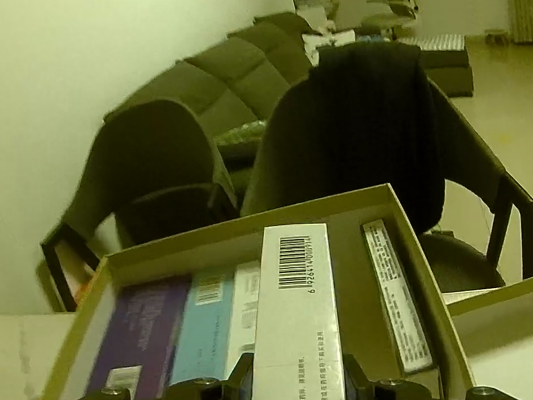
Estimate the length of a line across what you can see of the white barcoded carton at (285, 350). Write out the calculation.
Real size ≈ 2.5 cm
Opposite edges: (254, 350), (341, 350)
Apparent size = 341 - 254 = 87 px
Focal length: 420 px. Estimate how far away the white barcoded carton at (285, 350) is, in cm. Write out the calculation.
Distance = focal length · real size / apparent size = 420 · 2.5 / 87 = 12.1 cm
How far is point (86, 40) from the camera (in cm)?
108.6
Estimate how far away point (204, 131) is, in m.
0.917
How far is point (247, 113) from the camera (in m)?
1.621
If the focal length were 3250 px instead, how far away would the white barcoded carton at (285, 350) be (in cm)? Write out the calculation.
Distance = focal length · real size / apparent size = 3250 · 2.5 / 87 = 93.4 cm
